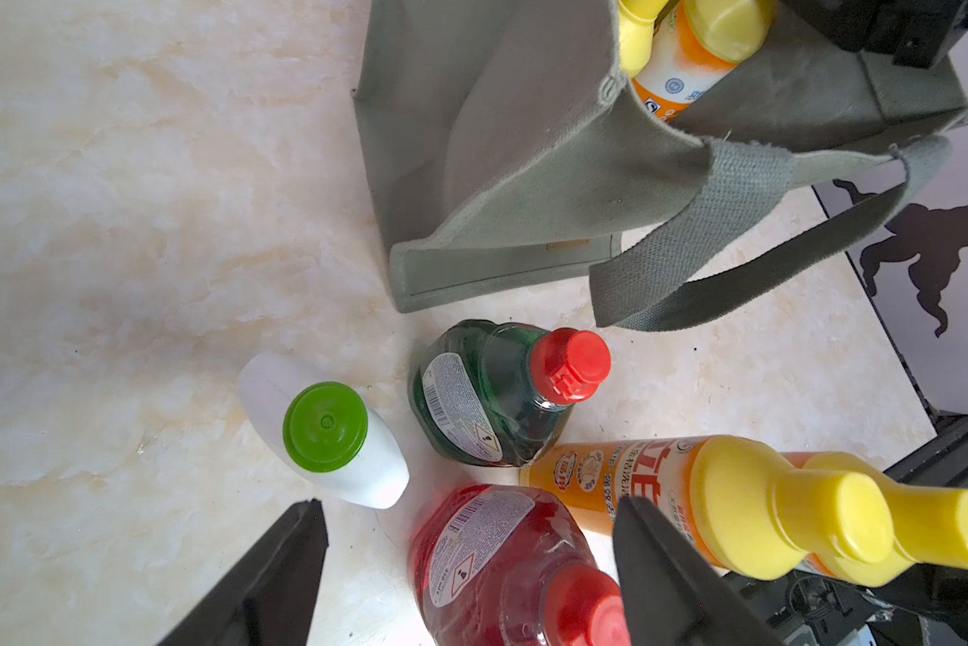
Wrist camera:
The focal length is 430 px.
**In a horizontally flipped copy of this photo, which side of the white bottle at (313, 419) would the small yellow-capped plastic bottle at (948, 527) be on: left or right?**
Left.

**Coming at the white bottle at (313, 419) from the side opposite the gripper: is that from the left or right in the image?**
Left.

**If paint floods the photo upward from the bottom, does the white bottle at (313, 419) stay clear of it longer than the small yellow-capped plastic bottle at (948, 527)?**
Yes.

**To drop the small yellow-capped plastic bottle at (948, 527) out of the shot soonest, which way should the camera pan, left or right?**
Left.

